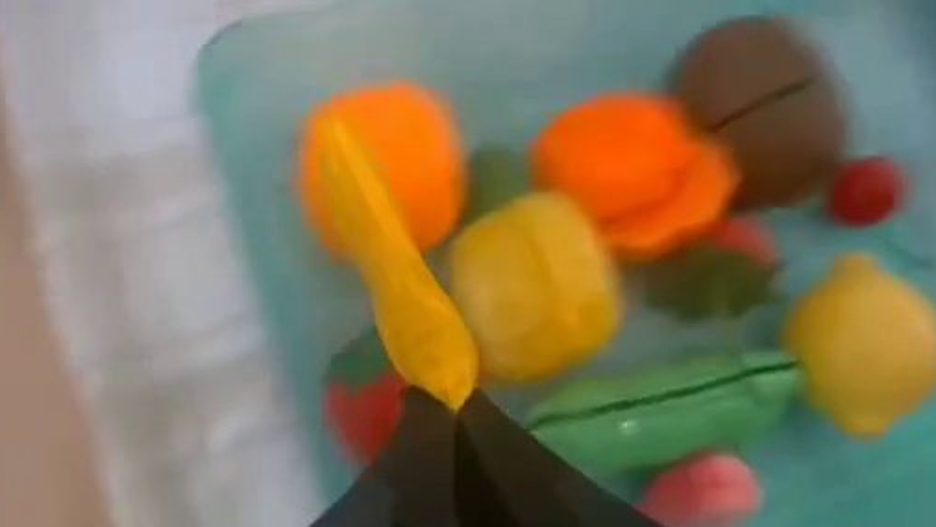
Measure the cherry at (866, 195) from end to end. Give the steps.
Actual size ~ 2.5 cm
Endpoints: (866, 158), (866, 226)
Size in pixels = 226 - 158 = 68 px
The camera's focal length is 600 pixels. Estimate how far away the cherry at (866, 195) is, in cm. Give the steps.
Depth = focal length * actual size / size in pixels = 600 * 2.5 / 68 = 22.1 cm
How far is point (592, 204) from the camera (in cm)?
18.7
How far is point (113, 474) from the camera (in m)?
0.19
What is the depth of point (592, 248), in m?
0.17
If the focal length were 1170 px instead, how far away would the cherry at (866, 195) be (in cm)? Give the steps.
Depth = focal length * actual size / size in pixels = 1170 * 2.5 / 68 = 43.0 cm
